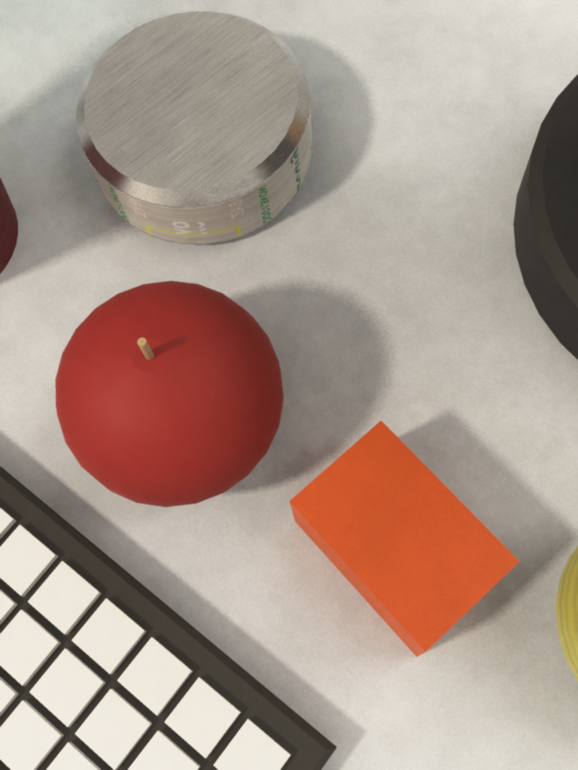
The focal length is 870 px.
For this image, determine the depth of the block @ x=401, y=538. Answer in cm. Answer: 25.8 cm.
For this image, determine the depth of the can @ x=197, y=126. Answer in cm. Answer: 30.8 cm.
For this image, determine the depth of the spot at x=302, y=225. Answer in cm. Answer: 33.2 cm.
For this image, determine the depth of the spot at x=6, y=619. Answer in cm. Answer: 27.5 cm.
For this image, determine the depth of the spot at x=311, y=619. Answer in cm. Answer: 28.3 cm.
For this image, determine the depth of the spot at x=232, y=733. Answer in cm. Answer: 25.9 cm.
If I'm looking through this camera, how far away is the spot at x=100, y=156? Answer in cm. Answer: 30.7 cm.
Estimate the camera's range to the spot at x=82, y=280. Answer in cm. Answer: 33.0 cm.
